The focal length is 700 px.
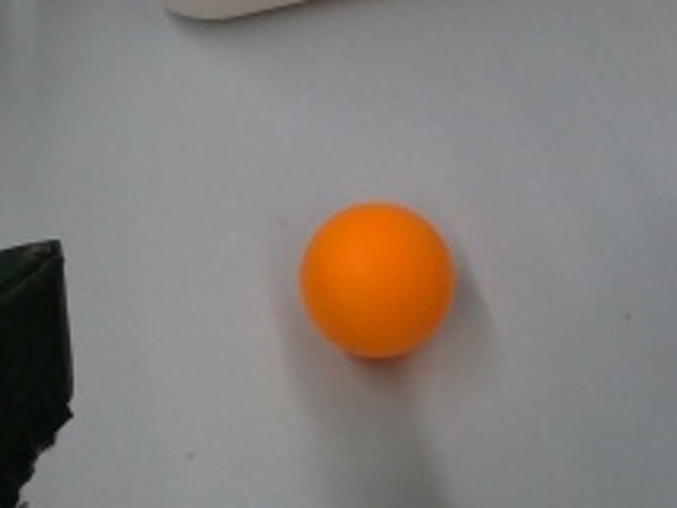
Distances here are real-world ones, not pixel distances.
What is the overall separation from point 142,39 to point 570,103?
6.23 inches

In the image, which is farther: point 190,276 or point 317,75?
point 317,75

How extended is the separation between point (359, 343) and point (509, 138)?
94 mm

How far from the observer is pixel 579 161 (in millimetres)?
221

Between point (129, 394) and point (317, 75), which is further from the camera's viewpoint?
point (317, 75)

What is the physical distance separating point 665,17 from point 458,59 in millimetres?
78

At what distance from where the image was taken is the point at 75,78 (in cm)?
25.2

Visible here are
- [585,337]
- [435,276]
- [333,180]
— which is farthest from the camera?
[333,180]

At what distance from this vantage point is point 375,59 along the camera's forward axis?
247 millimetres

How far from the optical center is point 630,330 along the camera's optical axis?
0.20 m

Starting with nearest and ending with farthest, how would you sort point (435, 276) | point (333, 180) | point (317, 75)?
point (435, 276), point (333, 180), point (317, 75)

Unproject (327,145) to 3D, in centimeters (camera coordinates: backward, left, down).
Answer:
(-23.1, 0.4, -3.6)

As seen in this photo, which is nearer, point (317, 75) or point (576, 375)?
point (576, 375)

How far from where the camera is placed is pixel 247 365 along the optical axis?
198 millimetres

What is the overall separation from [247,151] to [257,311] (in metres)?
0.06

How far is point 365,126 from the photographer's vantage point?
0.766 feet

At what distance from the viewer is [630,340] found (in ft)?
0.63

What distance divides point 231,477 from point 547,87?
161mm

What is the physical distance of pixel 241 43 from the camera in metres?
0.25

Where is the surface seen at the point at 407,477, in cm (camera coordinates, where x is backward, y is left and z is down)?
(-18.1, -1.8, 5.7)

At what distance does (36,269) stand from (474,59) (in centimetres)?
20.4

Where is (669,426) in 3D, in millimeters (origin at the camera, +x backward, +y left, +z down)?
(-182, -86, 44)

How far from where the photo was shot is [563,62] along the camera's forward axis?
24.1cm
